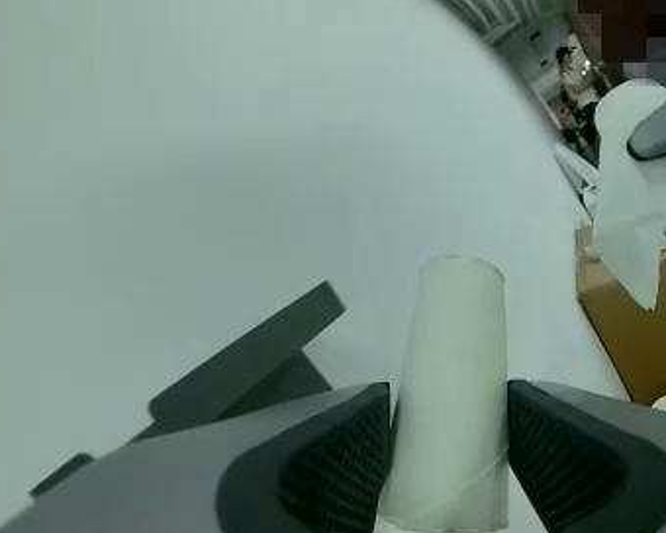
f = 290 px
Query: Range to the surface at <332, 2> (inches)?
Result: 21 in
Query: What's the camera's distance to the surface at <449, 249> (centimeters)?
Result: 41 cm
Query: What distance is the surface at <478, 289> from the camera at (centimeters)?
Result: 10 cm
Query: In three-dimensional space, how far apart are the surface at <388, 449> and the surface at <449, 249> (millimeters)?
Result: 359 mm
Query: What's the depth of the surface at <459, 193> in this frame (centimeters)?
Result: 50 cm
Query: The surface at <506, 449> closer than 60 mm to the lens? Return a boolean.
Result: false
